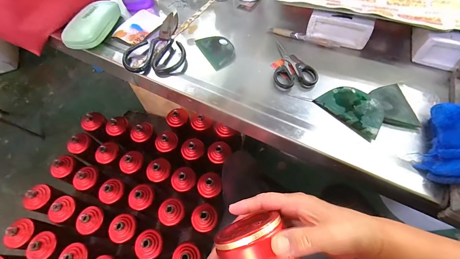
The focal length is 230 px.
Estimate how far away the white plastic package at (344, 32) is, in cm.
40.7
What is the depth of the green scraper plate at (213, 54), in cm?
43.1
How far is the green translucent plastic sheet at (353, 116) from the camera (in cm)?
33.5
